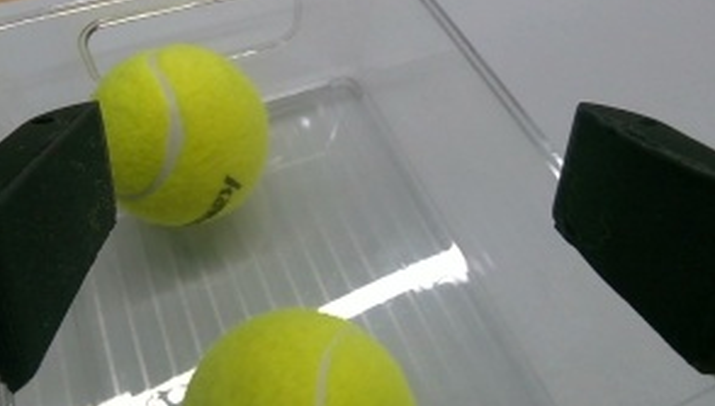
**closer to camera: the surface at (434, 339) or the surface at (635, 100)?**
The surface at (434, 339).

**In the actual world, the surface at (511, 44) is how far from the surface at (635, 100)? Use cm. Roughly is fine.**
7 centimetres.

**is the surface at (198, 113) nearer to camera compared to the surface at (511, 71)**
Yes.

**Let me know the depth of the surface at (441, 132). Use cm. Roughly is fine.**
25 centimetres.

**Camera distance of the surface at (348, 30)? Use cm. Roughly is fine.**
24 centimetres.

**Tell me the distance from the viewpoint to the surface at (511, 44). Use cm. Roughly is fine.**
29 centimetres.

